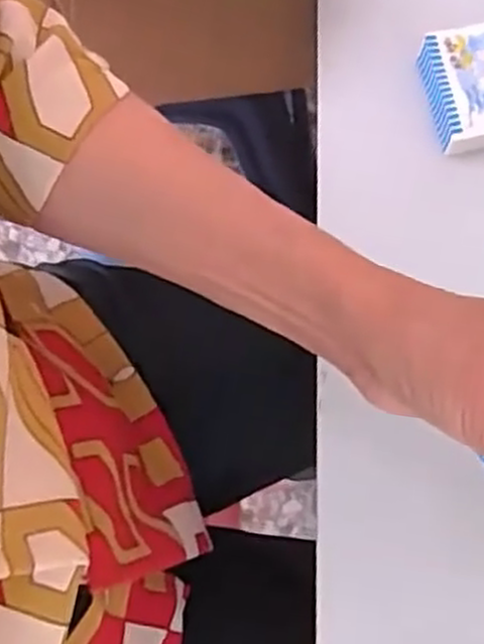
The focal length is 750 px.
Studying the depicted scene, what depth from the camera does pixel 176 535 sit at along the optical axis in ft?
1.48

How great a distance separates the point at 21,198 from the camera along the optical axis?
0.33 metres

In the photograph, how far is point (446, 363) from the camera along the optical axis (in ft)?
0.83

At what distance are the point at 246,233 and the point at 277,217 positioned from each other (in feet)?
0.05

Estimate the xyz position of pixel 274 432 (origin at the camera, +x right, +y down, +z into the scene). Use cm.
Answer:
(2.6, 7.5, 55.4)

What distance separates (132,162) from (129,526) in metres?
0.20

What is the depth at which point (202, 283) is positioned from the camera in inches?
12.27

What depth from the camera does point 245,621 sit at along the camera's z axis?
1.722 feet

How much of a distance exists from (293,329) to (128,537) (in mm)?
174

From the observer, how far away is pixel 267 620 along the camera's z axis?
0.52 meters

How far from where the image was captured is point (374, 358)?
0.870 feet

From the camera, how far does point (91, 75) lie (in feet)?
1.07

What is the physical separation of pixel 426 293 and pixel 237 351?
286 mm

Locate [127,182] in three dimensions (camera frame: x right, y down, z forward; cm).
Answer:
(-4.4, -5.7, 30.2)

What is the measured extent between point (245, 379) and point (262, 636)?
6.42 inches

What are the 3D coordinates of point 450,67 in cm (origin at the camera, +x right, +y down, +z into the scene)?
(12.1, -14.8, 40.9)

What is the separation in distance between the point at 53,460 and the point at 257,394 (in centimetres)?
25.2

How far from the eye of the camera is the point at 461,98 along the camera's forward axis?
1.320 ft
